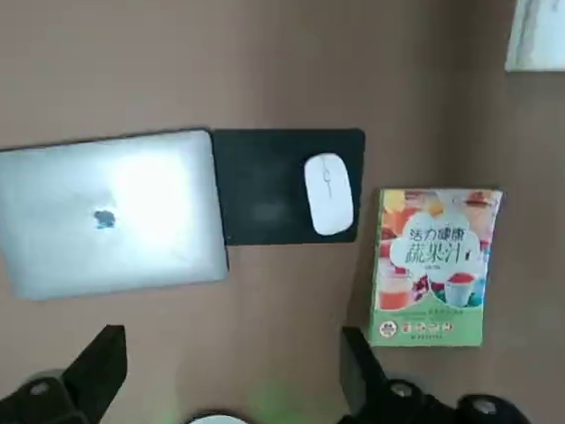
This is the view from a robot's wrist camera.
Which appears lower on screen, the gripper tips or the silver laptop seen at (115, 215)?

the gripper tips

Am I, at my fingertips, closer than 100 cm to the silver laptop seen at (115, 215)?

yes

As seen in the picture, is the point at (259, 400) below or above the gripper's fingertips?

below

